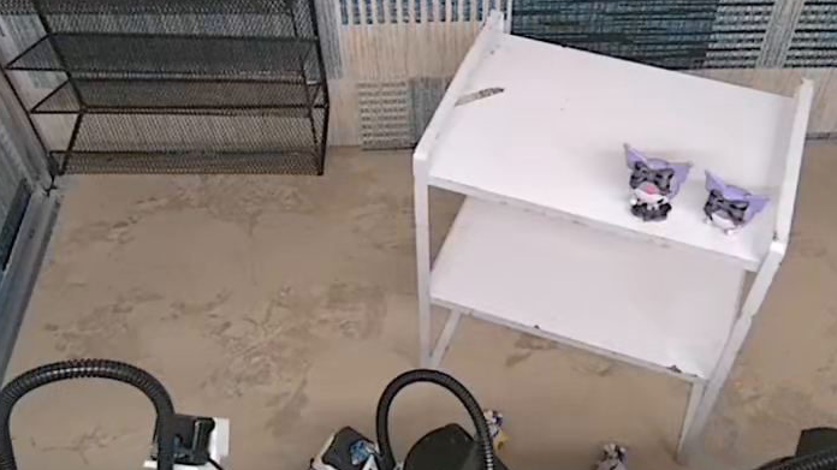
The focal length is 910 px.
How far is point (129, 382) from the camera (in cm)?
49.6
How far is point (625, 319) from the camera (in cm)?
86.4
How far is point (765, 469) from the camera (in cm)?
54.5
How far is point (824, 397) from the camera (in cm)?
100.7
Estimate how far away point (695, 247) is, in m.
0.706
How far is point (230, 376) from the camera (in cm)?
102.1
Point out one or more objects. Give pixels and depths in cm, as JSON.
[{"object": "purple hood Kuromi figure", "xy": [725, 207], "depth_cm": 68.0}, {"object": "black wire mesh shelf", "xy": [143, 53], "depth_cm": 114.0}]
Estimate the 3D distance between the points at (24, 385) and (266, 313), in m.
0.592
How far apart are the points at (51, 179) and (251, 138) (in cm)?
28.0
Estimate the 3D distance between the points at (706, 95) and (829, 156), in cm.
52.5
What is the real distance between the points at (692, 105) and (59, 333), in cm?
75.0
